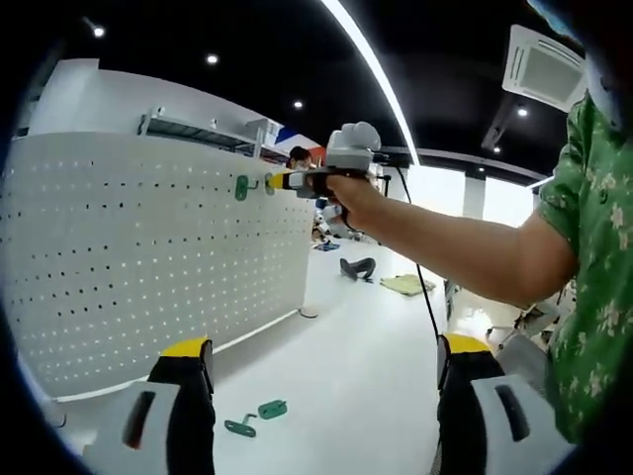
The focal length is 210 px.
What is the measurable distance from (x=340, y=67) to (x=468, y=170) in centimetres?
440.5

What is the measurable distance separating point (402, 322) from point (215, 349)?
0.505m

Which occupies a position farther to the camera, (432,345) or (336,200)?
(432,345)

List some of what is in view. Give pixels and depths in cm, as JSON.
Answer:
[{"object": "pegboard", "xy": [149, 257], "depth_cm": 21.4}, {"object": "mounted hook", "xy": [240, 187], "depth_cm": 33.3}, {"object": "white table", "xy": [366, 356], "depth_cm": 39.7}]

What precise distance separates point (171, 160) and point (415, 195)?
5.704m

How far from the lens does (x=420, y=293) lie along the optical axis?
0.809m

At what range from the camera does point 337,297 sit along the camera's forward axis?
2.316 feet

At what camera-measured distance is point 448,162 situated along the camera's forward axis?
4583mm

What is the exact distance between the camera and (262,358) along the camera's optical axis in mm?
353

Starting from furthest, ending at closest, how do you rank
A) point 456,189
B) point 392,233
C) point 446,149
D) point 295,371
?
point 456,189 > point 446,149 > point 295,371 > point 392,233

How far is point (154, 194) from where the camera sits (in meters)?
0.206

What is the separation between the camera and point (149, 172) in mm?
191

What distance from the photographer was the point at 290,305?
0.542m

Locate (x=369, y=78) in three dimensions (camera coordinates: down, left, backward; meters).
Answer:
(-2.297, -0.667, -2.220)

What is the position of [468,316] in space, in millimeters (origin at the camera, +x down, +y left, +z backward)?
(977, -1936, -2141)

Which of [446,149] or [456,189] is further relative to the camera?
[456,189]

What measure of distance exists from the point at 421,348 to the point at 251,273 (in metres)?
0.434

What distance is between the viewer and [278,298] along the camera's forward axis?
0.490 meters
